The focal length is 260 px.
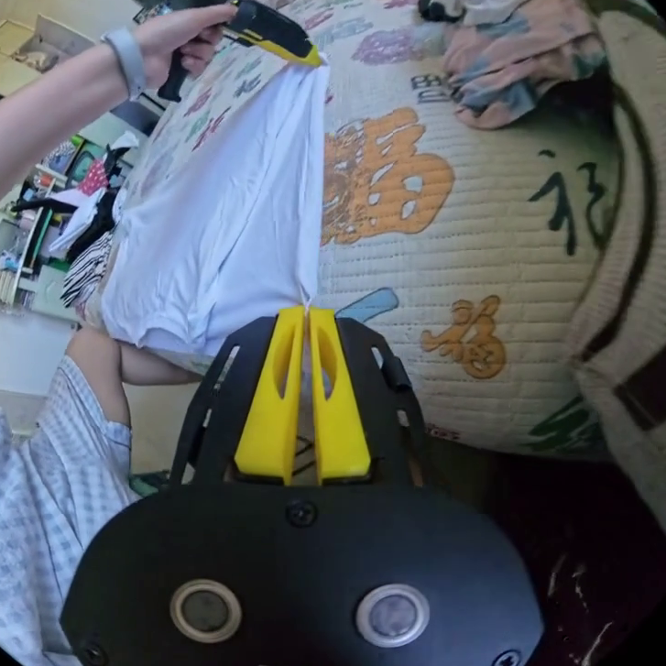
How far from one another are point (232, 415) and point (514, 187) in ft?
0.741

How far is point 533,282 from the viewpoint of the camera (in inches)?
5.44

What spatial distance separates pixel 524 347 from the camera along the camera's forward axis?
0.140m

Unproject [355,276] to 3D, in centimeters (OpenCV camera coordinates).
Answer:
(1.8, -4.3, 19.1)

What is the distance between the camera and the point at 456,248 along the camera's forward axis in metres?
0.162

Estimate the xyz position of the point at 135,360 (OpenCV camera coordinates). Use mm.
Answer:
(-452, 70, 484)

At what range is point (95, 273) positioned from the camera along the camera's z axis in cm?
50.4

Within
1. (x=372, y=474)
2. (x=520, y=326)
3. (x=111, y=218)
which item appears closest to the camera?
(x=372, y=474)

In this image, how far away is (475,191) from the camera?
16.1cm

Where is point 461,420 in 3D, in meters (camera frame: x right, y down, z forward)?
(0.095, 0.064, 0.173)

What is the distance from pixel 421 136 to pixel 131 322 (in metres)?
0.490

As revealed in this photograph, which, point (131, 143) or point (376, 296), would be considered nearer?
point (376, 296)

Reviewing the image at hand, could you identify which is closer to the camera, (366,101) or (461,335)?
(461,335)

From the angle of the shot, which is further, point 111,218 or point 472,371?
point 111,218

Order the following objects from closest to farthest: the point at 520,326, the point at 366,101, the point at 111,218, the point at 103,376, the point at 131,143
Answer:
the point at 520,326 → the point at 366,101 → the point at 103,376 → the point at 111,218 → the point at 131,143

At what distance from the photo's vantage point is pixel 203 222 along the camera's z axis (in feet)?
0.932

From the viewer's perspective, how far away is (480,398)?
0.157 meters

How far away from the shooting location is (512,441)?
0.531ft

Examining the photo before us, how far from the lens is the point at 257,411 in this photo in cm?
7.2

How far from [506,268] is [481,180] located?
0.243 ft

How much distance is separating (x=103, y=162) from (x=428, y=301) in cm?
155.8

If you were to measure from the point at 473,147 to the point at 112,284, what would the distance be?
0.668m

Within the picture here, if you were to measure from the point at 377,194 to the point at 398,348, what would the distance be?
126 mm
